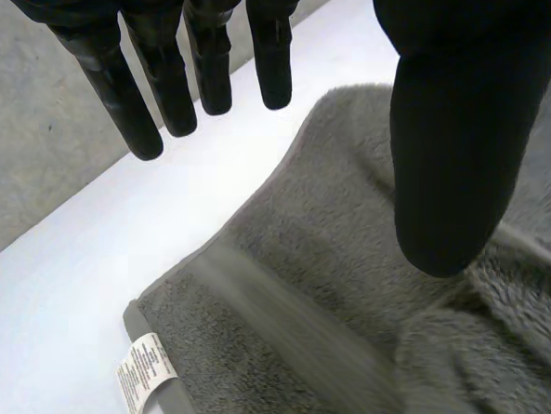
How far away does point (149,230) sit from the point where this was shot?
0.405m
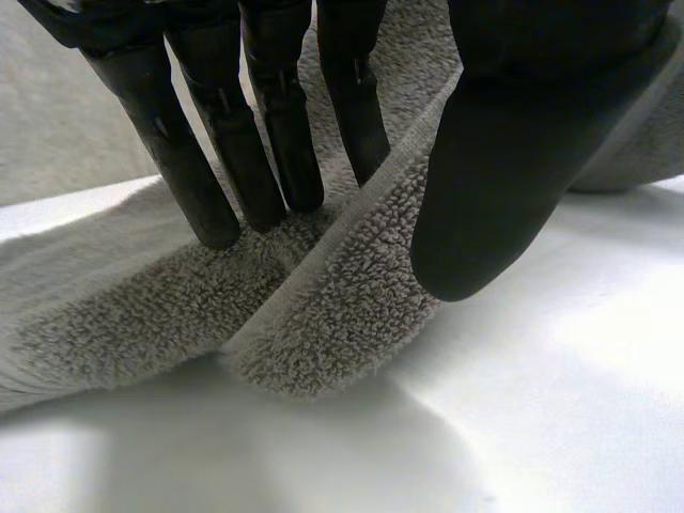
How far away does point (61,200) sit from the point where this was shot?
0.521m
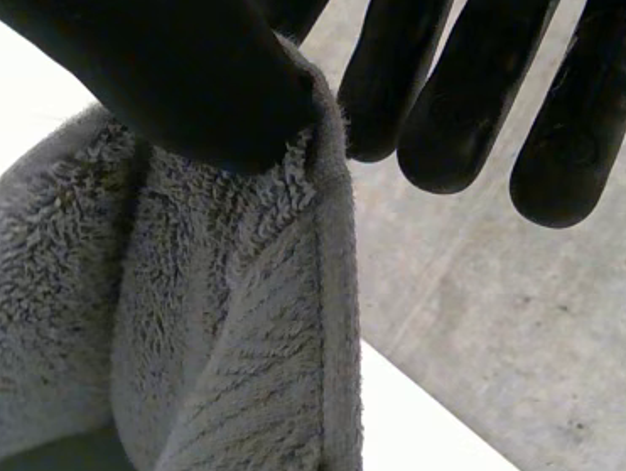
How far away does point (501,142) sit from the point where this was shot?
0.704m
